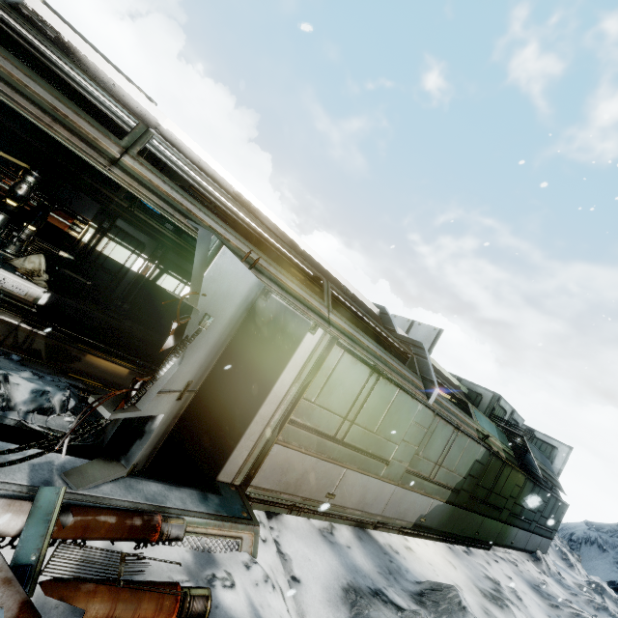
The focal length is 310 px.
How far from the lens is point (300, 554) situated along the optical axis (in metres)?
4.52

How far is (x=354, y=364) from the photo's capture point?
205 inches

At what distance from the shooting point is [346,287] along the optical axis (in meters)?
8.48

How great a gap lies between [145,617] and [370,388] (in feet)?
13.4

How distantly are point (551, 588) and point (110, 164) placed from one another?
58.2 feet

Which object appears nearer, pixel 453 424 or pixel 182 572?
pixel 182 572

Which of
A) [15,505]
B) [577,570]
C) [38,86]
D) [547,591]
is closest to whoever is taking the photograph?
[15,505]

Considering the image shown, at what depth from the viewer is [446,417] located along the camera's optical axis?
7.14m

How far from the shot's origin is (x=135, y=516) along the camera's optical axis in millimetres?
3012

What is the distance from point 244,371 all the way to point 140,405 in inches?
56.5

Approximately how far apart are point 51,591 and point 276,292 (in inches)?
137

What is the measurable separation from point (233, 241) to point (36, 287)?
696 cm

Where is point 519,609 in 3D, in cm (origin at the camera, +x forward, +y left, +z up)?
(707, -483, -689)

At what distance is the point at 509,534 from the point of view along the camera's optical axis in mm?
11227

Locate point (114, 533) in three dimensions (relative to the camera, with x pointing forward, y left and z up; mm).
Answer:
(2820, 1776, -2049)

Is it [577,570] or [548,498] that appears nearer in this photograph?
[548,498]

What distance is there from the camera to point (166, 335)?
11227 millimetres

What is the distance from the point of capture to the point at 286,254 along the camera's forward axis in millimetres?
5906

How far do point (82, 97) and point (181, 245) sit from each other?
4414mm

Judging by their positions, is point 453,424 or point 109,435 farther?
point 453,424

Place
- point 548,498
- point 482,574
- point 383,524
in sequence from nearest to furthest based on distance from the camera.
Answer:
point 383,524 → point 482,574 → point 548,498

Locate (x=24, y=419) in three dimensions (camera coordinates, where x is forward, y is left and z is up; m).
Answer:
(3.40, 3.13, -1.22)

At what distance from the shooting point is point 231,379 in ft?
13.9
